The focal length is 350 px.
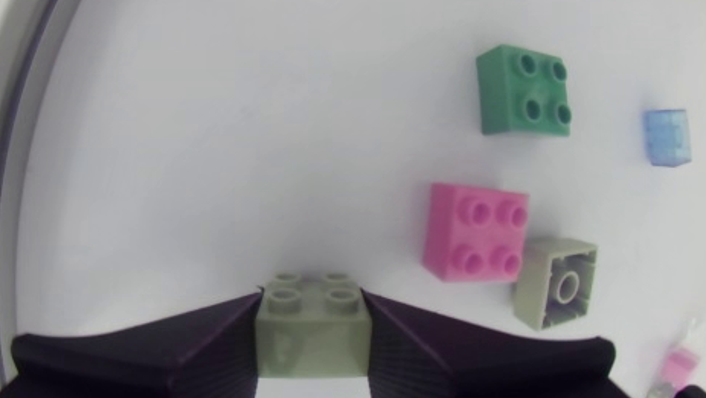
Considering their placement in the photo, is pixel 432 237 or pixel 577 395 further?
pixel 432 237

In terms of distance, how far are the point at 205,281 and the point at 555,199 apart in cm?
14.8

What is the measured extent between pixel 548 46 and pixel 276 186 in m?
0.14

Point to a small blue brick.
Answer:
[668,141]

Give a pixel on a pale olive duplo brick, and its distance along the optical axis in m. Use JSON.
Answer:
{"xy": [310, 299], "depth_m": 0.095}

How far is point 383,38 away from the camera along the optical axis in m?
0.12

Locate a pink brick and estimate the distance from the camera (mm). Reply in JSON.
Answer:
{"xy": [473, 231], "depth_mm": 108}

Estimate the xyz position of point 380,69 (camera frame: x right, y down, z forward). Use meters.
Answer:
(0.010, -0.046, 0.117)

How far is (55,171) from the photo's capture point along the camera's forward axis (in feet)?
0.32

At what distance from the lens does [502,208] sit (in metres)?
0.11

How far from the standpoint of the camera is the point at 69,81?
9.4cm

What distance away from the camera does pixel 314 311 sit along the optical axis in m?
0.09

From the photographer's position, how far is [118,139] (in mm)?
101

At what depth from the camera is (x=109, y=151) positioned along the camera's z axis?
0.331ft

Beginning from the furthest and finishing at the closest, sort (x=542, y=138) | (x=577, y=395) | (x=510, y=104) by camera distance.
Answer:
(x=542, y=138) → (x=510, y=104) → (x=577, y=395)

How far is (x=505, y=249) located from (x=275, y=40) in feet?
0.35

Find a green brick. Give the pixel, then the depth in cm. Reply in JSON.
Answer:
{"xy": [526, 92], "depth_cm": 10.7}

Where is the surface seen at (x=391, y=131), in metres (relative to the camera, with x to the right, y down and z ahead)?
(0.014, -0.023, 0.120)

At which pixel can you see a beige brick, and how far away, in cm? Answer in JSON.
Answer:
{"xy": [557, 279], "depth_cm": 11.8}

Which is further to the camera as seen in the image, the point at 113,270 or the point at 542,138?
the point at 542,138

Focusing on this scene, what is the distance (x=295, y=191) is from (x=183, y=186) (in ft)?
0.13

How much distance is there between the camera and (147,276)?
10.7cm
